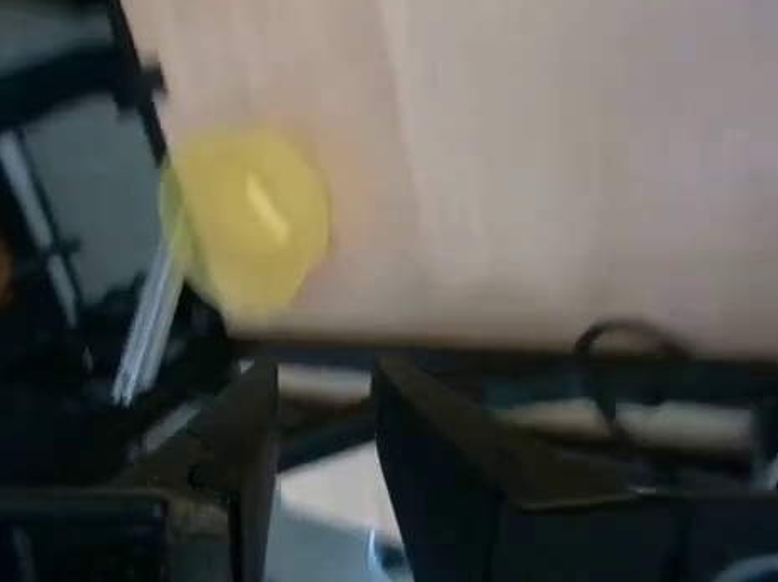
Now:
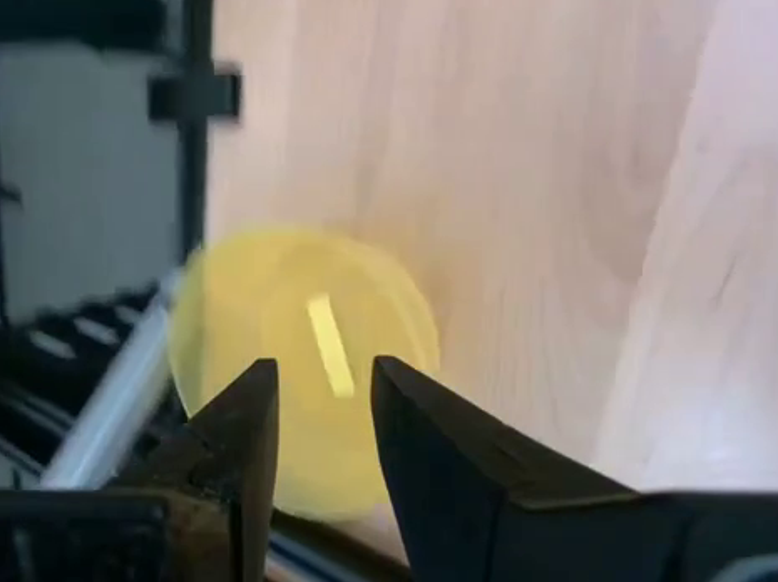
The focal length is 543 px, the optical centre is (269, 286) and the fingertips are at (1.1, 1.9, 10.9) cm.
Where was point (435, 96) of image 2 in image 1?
[261, 30]
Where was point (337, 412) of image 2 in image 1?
[282, 252]
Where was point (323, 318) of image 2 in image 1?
[256, 194]
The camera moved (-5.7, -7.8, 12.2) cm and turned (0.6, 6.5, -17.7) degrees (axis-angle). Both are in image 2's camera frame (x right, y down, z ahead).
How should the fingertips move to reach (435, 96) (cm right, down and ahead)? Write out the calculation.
Same point in image 1: (261, 30)
Lens distortion: small
With the camera's turn undone = (261, 30) rotated by (-0.6, -6.5, 17.7) degrees = (278, 37)
Disparity in x = 278 − 435 = -157 px
Pixels from centre = 278 − 269 = 9 px
Depth = (focal length × move right − pixels from centre × move ahead) ÷ disparity = (543 × (-5.7) − 9 × 12.2) ÷ (-157) = (-3095.1 − 109.8) ÷ (-157) = -3204.9 ÷ (-157) = 20.4 cm
Right of the camera = (x − centre x) × depth ÷ focal length = (435 − 269) × 20.4 ÷ 543 = 6.2 cm
Down from the camera = (y − centre y) × depth ÷ focal length = (96 − 286) × 20.4 ÷ 543 = -7.1 cm
From the fingertips = (right, down, depth) − fingertips = (6.2, -7.1, 20.4) − (1.1, 1.9, 10.9) = (5.1, -9.0, 9.5) cm
Between the fingers? no
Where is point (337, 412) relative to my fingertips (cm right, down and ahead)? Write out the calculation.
Same point in image 1: (282, 252)
Lens distortion: small
With the camera's turn undone = (282, 252) rotated by (-0.6, -6.5, 17.7) degrees = (230, 254)
Disparity in y = 254 − 412 = -158 px
Pixels from centre = 254 − 286 = -32 px
Depth = (focal length × move down − pixels from centre × move ahead) ÷ disparity = (543 × (-7.8) − (-32) × 12.2) ÷ (-158) = (-4235.4 − (-390.4)) ÷ (-158) = -3845 ÷ (-158) = 24.3 cm
Right of the camera = (x − centre x) × depth ÷ focal length = (337 − 269) × 24.3 ÷ 543 = 3.0 cm
Down from the camera = (y − centre y) × depth ÷ focal length = (412 − 286) × 24.3 ÷ 543 = 5.6 cm
From the fingertips = (right, down, depth) − fingertips = (3.0, 5.6, 24.3) − (1.1, 1.9, 10.9) = (1.9, 3.7, 13.4) cm
Between the fingers? no
